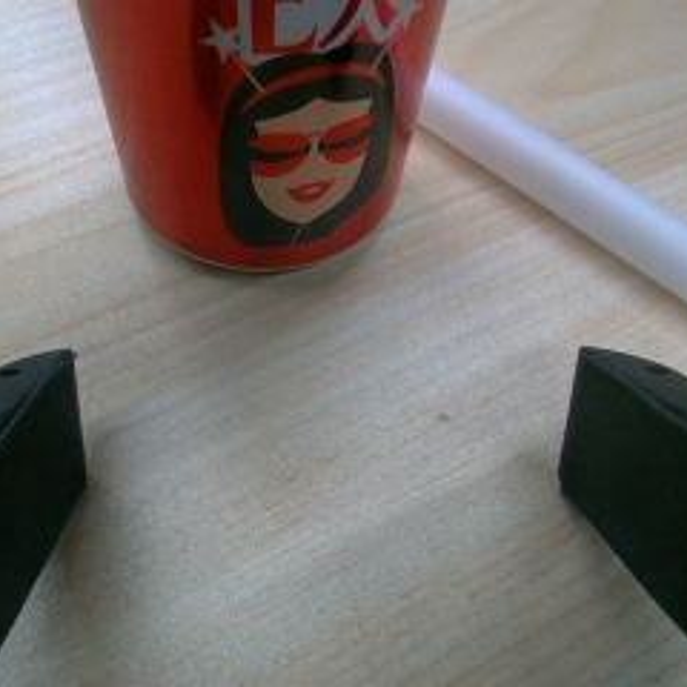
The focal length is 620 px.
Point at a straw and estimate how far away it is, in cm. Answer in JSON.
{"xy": [659, 244], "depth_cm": 12.2}
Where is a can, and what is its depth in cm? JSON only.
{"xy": [267, 130], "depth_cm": 8.9}
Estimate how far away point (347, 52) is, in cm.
8.0
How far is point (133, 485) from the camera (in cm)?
10.2
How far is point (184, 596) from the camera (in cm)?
9.4
